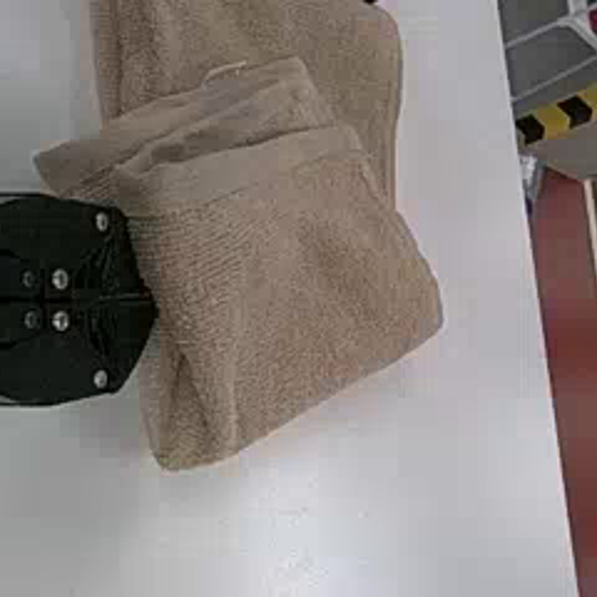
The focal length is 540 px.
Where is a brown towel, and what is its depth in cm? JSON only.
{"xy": [165, 41], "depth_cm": 24.6}
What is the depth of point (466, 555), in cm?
36.3
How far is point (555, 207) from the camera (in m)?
2.643
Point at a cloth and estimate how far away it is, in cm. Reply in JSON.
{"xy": [287, 272], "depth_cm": 23.9}
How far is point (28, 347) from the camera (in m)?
0.137
